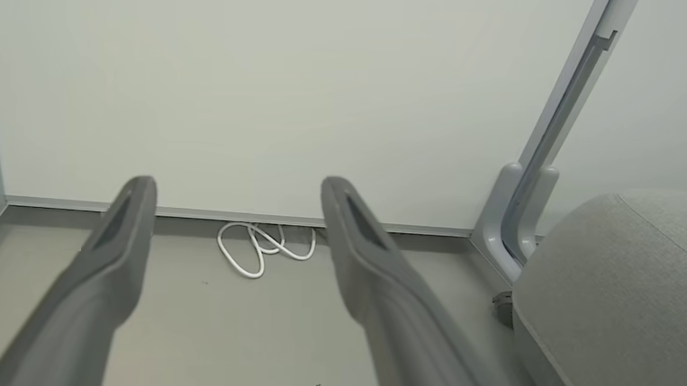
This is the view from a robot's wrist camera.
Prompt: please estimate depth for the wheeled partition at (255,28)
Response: About 63.7 centimeters from the camera.

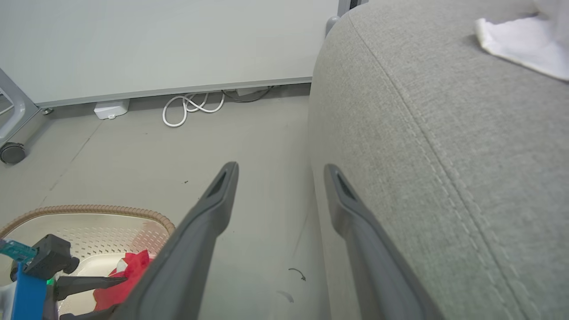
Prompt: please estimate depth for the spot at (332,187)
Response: About 8.9 centimeters from the camera.

